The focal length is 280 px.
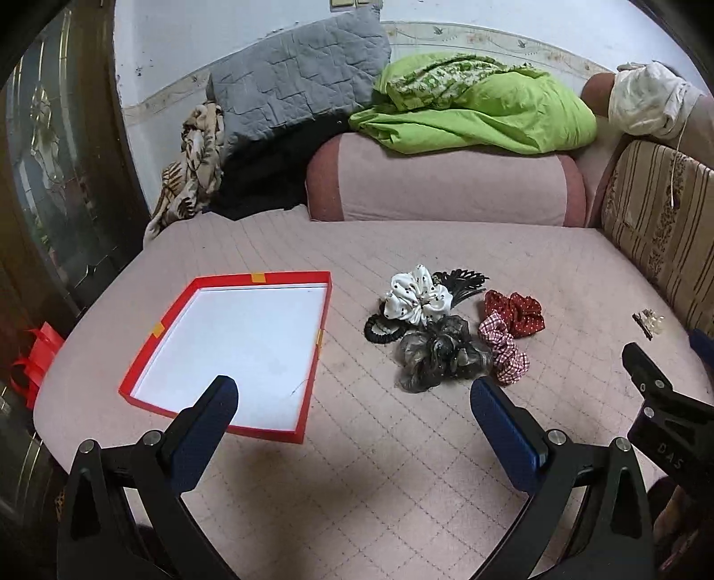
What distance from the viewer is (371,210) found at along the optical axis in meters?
0.669

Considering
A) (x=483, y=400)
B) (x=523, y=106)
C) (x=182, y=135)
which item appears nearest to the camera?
(x=483, y=400)

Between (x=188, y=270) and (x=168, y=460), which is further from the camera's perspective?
(x=188, y=270)

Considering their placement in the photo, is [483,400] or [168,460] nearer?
[168,460]

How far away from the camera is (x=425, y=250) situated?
51.2 cm

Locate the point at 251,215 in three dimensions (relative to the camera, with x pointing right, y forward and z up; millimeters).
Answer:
(-291, 707, 208)

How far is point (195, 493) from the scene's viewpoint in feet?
0.601

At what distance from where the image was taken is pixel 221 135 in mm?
675

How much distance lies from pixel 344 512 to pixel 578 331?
39.3 centimetres

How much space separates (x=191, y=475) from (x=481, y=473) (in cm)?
24.3

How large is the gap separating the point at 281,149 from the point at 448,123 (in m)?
0.447

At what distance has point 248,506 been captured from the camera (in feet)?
0.592

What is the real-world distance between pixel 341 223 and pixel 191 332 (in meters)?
0.420

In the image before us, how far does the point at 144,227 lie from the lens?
953 mm

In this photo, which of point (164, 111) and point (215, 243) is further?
point (164, 111)

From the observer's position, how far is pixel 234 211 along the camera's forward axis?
2.333 feet

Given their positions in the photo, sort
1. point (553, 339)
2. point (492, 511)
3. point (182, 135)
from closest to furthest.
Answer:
1. point (492, 511)
2. point (553, 339)
3. point (182, 135)

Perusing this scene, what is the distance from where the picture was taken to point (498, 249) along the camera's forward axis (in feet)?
1.646

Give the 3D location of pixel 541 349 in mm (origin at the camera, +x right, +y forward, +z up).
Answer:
(248, 303, -77)

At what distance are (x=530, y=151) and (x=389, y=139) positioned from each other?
1.238ft

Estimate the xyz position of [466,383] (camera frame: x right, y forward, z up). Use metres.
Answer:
(0.124, 0.281, -0.105)

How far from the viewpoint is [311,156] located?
67.3 centimetres

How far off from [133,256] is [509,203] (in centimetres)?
140.7
